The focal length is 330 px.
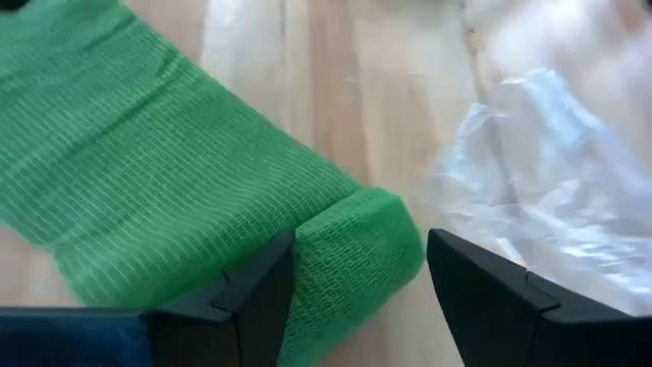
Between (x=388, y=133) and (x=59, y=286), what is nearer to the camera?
(x=59, y=286)

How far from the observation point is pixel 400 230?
0.397 ft

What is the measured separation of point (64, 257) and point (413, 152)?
0.15 metres

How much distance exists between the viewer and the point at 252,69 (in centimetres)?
16.0

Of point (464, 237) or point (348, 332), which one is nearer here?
point (348, 332)

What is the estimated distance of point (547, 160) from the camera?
0.19 metres

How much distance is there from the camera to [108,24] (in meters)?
0.14

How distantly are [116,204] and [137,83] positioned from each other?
5.3 centimetres

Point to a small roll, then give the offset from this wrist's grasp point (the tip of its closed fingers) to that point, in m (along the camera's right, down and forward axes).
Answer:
(357, 250), offset (0.000, 0.003, 0.003)

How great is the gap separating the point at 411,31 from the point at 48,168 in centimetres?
19.6

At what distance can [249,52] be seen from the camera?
16.4 cm

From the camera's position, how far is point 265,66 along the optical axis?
0.16 meters

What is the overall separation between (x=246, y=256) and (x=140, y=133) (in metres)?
0.07

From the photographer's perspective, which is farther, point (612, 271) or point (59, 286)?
point (612, 271)

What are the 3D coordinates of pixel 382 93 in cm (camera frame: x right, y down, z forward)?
(2.9, -5.0, 17.7)

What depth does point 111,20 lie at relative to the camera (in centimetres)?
14.3

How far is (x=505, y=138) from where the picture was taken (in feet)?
0.62

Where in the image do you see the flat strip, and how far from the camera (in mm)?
(153, 194), 120 mm

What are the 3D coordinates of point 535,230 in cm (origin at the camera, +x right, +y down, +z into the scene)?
(10.8, 2.3, 17.1)
